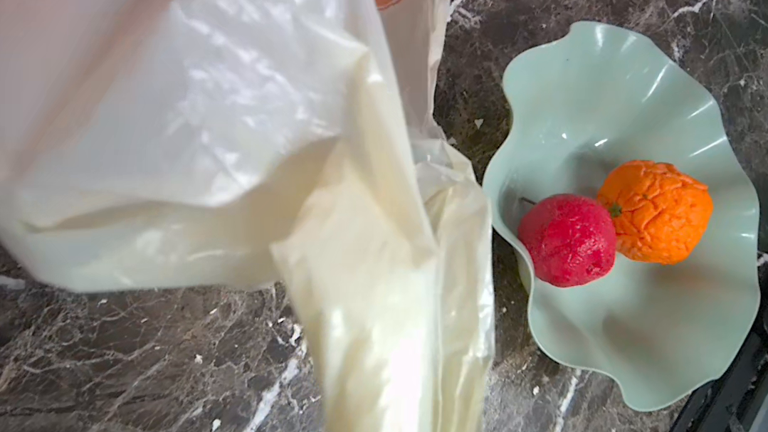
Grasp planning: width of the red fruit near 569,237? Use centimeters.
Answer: ~5.2 cm
